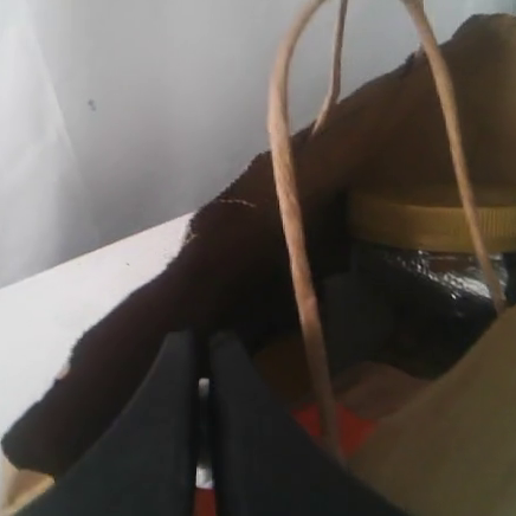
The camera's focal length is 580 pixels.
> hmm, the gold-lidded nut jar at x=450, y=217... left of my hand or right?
right
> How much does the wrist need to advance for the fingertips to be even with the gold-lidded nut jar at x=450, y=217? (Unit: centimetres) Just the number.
12.9
